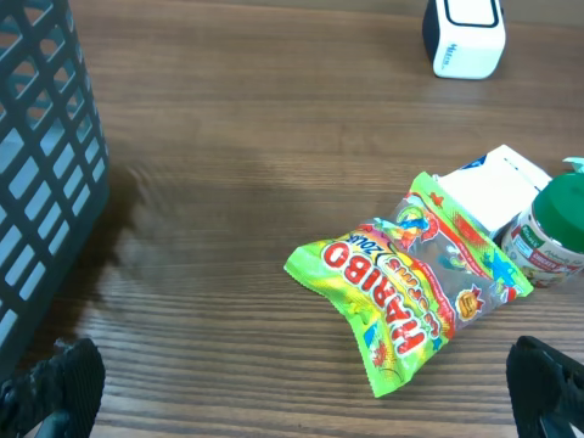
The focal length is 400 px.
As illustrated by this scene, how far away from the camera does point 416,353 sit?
10.75 inches

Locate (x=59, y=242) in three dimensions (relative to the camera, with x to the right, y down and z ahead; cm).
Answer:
(-17.5, 1.8, 30.3)

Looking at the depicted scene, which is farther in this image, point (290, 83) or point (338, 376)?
point (290, 83)

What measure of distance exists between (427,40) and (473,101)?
0.119 meters

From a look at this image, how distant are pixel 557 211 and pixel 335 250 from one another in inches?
6.90

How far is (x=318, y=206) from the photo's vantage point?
39.4cm

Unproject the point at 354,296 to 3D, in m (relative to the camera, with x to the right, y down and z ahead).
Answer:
(0.049, 0.061, 0.308)

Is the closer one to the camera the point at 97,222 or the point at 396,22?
the point at 97,222

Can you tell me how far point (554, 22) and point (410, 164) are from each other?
0.468 meters

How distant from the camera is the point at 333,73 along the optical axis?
527mm

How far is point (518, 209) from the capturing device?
1.207 feet

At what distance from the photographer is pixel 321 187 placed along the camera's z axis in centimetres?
40.8

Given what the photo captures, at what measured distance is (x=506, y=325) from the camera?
32.7cm

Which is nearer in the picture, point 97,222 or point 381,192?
point 97,222

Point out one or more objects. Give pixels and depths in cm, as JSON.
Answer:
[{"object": "jar", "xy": [568, 225], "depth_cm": 29.0}, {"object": "white box", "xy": [490, 189], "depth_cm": 38.2}, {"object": "Haribo bag", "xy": [416, 280], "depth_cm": 29.4}]

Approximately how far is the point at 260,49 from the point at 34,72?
34.5 centimetres

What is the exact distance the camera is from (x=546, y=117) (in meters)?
0.495

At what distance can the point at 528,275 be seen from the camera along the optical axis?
338mm
